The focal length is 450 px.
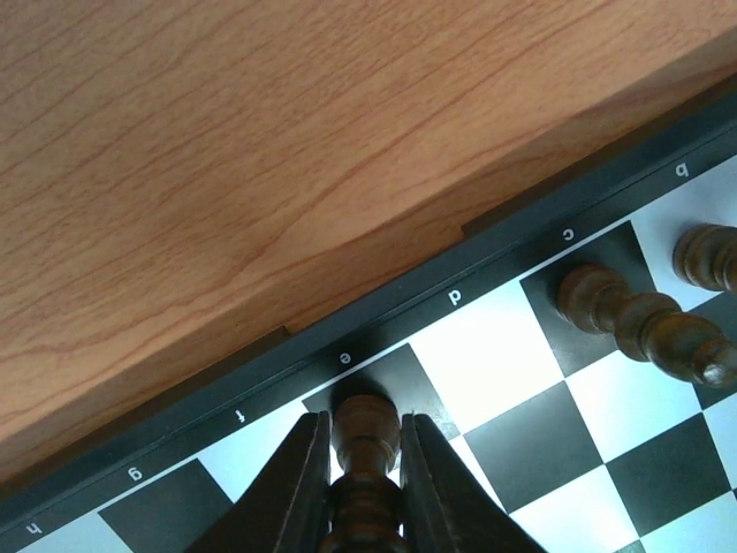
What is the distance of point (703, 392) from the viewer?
0.412 ft

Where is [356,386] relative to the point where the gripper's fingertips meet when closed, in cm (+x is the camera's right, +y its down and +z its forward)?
(-0.3, -0.7, 2.1)

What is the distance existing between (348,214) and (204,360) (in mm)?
58

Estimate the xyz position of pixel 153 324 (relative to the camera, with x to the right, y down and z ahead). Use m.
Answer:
(-0.058, 0.013, 0.124)

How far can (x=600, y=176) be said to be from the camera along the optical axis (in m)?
0.109

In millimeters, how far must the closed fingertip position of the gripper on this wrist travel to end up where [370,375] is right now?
22

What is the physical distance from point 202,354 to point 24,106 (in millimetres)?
75

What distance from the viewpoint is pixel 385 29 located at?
11.1 centimetres

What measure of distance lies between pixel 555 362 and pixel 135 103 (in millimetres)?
126

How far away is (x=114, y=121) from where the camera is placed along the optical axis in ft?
0.363

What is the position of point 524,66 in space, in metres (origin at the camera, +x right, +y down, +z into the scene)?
(0.042, -0.055, 0.116)

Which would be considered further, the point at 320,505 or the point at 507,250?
the point at 507,250

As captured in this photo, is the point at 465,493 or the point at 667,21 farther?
the point at 667,21

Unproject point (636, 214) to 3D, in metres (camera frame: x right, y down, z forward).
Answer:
(0.068, -0.016, 0.111)

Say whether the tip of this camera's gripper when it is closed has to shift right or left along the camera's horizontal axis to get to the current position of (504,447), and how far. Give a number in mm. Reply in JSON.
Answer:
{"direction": "right", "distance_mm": 38}

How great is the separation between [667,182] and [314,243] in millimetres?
90

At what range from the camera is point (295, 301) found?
12.6 cm

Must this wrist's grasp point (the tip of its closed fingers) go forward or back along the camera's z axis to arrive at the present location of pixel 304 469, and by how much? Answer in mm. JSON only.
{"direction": "back", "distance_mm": 28}

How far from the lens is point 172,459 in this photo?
11.7 centimetres

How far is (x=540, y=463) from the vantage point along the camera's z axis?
0.415 feet

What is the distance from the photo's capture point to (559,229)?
0.110m

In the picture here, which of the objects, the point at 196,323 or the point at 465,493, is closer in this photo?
the point at 465,493

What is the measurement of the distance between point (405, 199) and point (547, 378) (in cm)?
6.1

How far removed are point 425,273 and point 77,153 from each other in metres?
0.092

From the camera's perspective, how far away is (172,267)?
0.121 m
